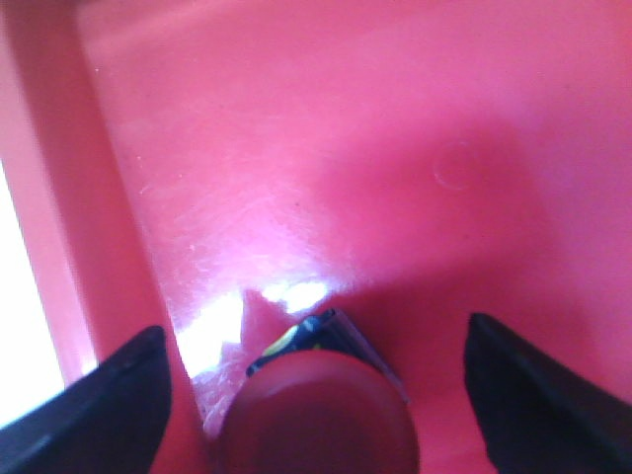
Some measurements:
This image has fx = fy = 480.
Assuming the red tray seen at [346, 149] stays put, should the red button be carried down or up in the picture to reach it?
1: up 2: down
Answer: 1: up
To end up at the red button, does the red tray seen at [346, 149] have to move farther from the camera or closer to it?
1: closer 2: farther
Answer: 1: closer
